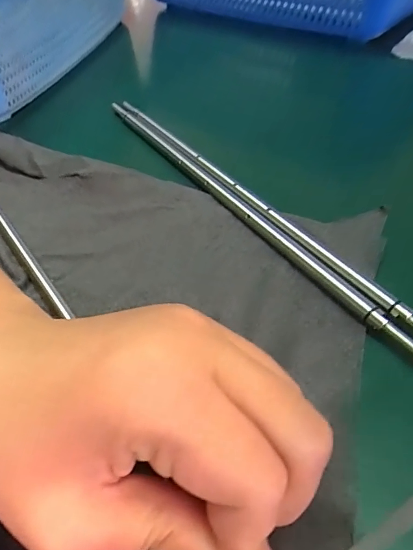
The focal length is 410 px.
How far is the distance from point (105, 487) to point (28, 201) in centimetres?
18.9

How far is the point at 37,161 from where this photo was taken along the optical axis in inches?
10.32

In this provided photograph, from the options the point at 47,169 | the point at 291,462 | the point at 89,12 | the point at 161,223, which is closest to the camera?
the point at 291,462

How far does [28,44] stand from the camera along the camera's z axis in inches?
12.66

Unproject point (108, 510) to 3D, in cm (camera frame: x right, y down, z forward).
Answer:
(-2.5, 6.2, 10.1)

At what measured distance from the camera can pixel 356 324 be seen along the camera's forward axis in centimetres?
17.6

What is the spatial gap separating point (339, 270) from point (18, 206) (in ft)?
0.598

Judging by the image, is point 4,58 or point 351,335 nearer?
point 351,335

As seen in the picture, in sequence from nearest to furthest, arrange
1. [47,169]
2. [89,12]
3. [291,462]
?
1. [291,462]
2. [47,169]
3. [89,12]

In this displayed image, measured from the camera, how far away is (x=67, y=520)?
0.097 m

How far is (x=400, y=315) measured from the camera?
172 millimetres

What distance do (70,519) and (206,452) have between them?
43 millimetres

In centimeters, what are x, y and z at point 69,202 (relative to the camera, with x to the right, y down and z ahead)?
(-8.0, -4.2, 24.0)

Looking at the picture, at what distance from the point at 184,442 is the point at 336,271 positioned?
5.04 inches

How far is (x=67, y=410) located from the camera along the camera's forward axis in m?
0.092

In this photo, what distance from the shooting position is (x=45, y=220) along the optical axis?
230 millimetres

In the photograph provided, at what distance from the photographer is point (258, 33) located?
0.440 meters

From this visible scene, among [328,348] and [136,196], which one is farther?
[136,196]

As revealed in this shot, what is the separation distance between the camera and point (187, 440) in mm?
87

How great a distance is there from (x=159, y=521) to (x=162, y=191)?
6.93 inches

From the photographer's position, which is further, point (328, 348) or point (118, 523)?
point (328, 348)

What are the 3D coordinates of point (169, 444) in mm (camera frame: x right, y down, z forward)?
(-8, 38, 88)
